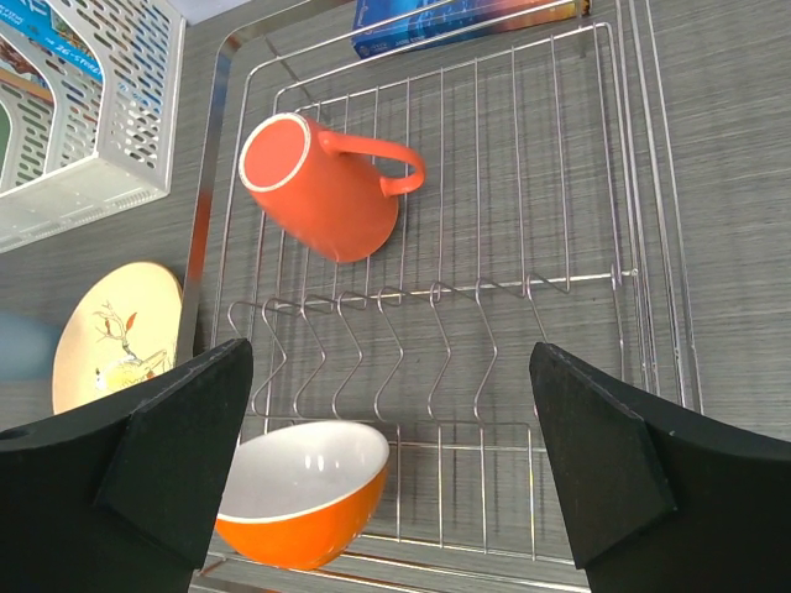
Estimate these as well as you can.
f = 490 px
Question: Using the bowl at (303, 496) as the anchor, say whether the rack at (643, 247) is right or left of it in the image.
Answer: right

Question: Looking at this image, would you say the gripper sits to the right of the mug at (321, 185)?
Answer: yes

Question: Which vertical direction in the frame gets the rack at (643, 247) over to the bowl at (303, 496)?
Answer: down

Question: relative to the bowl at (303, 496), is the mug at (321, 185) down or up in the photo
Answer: up

